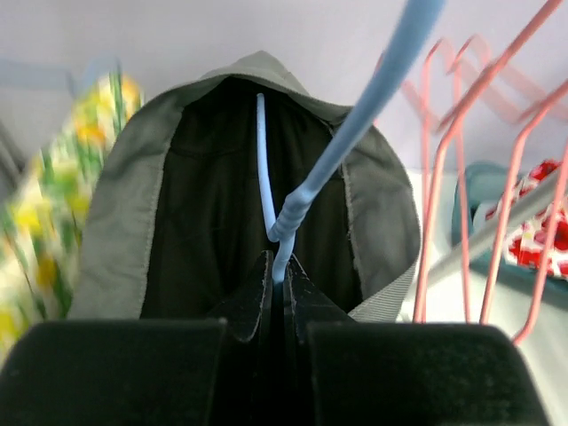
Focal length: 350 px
From the lens, point (143, 185) is about 21 cm away.
Measured point to point, point (143, 185) and point (94, 114) are 12 cm apart.
Along the camera's viewing axis, point (205, 306) is 19 cm out.
In camera coordinates, point (456, 35) has a depth of 50 cm.
Seen from the camera, point (285, 276) lies at a depth of 11 cm.
